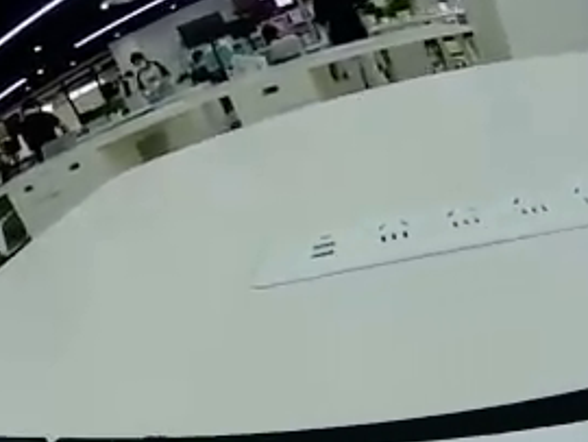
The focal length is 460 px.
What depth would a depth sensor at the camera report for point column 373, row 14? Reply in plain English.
It's 496.6 cm away.
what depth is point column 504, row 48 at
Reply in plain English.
Somewhere near 220.4 cm.
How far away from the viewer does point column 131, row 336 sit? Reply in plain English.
24.3 cm, roughly.
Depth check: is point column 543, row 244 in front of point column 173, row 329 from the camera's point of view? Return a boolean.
true
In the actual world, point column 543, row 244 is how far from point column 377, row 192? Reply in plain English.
14.2 cm
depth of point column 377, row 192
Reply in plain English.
Maybe 32.7 cm.
